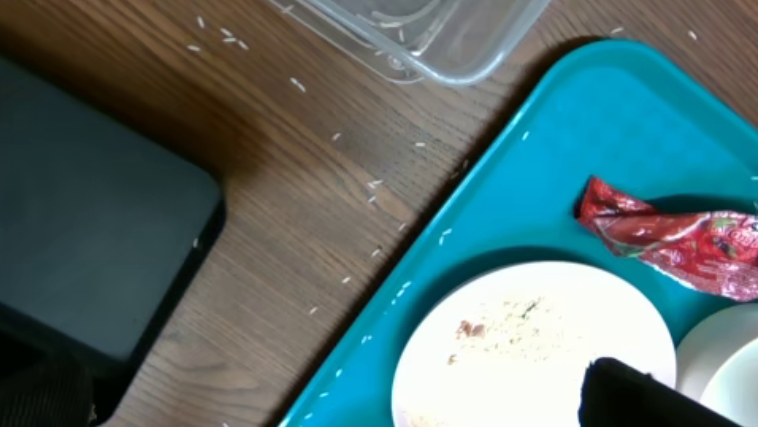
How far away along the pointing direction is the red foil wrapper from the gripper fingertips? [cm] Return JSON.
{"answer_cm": 18.4}
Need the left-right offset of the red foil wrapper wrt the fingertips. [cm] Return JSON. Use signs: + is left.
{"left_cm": -23.7}
